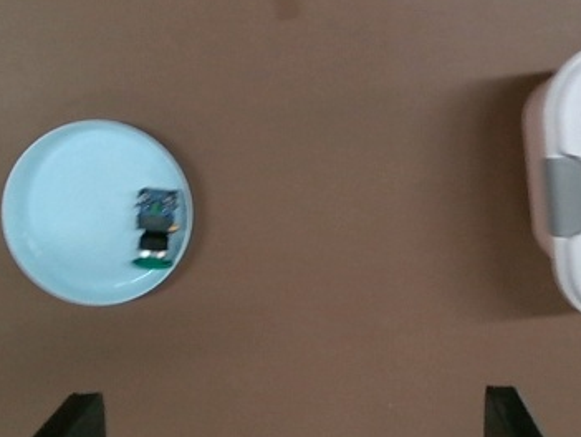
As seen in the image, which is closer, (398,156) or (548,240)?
(548,240)

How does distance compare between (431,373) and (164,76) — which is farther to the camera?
(431,373)

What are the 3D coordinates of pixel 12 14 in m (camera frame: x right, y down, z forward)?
(-0.275, -0.203, 0.639)

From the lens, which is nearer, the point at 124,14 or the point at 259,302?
the point at 124,14

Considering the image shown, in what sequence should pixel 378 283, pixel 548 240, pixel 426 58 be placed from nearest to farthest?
pixel 548 240
pixel 426 58
pixel 378 283

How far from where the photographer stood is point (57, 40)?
64.2 centimetres

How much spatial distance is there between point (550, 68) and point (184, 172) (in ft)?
1.28

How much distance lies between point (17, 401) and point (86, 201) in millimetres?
228

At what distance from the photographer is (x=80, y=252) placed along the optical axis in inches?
26.72

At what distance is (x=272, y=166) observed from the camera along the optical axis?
65.9cm

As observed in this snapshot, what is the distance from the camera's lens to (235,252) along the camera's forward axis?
2.220ft

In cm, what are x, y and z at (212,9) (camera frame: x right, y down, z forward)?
(-7.8, -21.0, 63.2)

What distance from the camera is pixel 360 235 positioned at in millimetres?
669

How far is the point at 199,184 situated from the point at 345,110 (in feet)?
0.55

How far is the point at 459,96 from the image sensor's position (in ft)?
2.10

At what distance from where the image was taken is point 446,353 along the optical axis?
2.264 ft

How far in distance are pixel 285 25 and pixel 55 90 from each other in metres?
0.24

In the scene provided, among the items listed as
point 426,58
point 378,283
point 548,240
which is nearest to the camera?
point 548,240

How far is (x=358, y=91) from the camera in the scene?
642 millimetres

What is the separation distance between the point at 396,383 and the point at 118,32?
0.46 meters

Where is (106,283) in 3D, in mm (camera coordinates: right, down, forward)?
(-187, 65, 682)

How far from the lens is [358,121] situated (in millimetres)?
648

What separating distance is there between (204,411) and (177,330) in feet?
0.30
